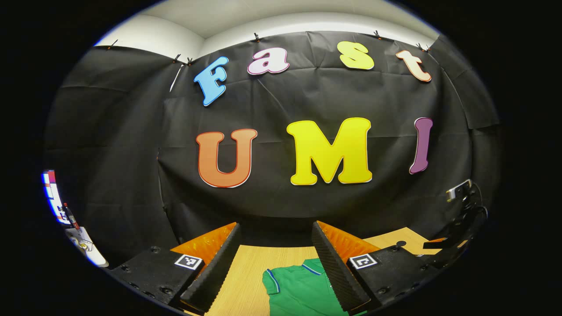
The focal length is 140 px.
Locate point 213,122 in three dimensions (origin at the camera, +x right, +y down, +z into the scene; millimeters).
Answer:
(-323, -213, 607)

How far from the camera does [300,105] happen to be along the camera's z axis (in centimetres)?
52.7

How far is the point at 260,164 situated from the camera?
22.33 inches

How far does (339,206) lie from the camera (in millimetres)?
506

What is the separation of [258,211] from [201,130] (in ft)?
1.702

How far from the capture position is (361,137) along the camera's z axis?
1.547 ft

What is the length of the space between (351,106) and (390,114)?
0.639ft

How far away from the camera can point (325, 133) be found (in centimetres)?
51.0

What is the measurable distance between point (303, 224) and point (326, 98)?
0.604m

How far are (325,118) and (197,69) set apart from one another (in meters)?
0.866

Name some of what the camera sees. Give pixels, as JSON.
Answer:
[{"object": "green shirt", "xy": [303, 290]}]

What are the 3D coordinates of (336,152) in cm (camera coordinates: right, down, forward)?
(21.1, -3.3, 49.9)

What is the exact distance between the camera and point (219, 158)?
596mm

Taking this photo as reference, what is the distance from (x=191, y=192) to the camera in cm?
59.9

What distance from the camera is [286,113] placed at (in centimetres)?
54.2

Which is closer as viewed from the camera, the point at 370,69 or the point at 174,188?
the point at 370,69
